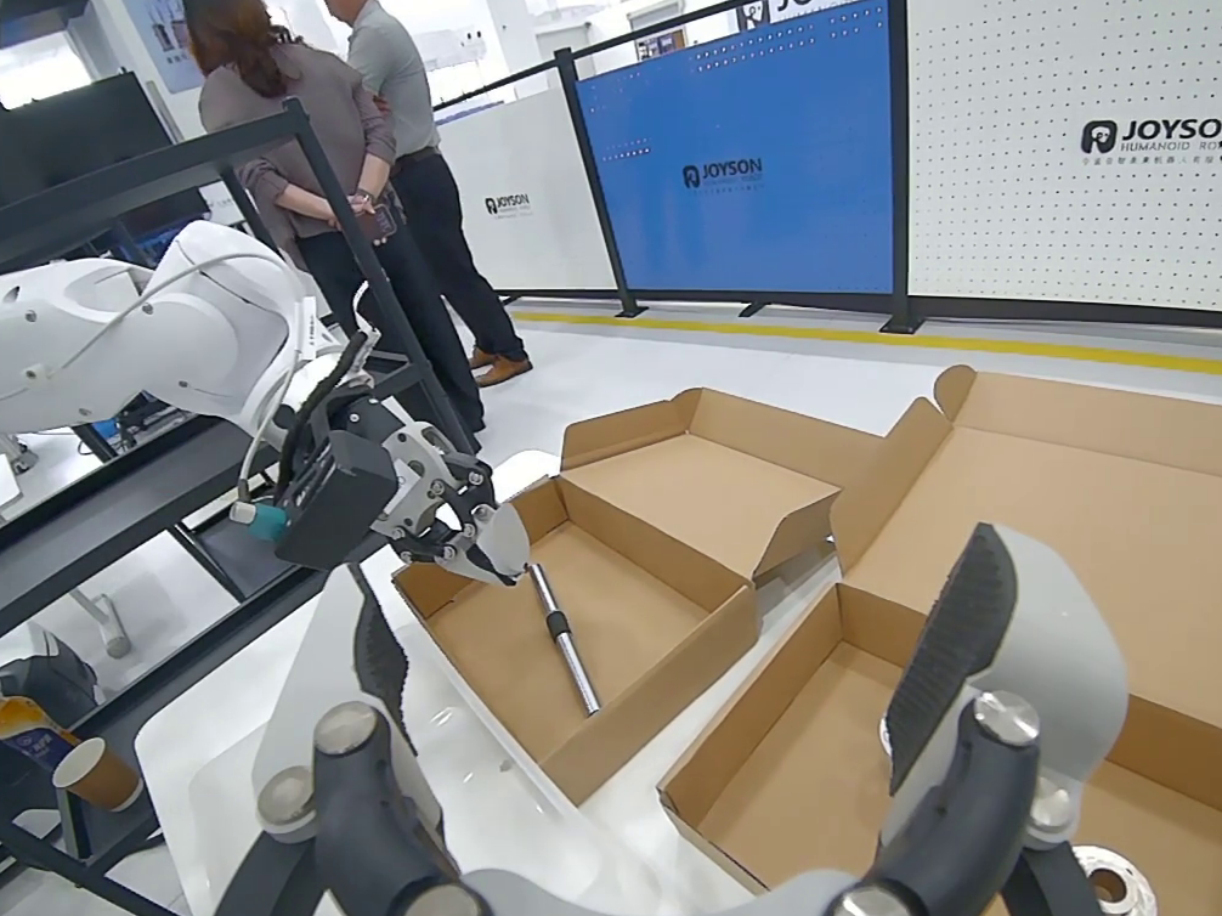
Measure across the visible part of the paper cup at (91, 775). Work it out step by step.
Actual size ~ 9.4 cm
Opposite edges: (69, 753), (125, 809)
Size in the image = sqrt((125 - 69)**2 + (809 - 753)**2) = 79 px
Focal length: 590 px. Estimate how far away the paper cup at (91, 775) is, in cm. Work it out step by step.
Depth = focal length * actual size / size in the image = 590 * 9.4 / 79 = 70.2 cm
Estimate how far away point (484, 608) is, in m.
0.603
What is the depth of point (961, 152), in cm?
172.5
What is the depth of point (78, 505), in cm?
71.7
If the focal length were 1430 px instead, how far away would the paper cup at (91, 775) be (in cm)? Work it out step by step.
Depth = focal length * actual size / size in the image = 1430 * 9.4 / 79 = 170.2 cm
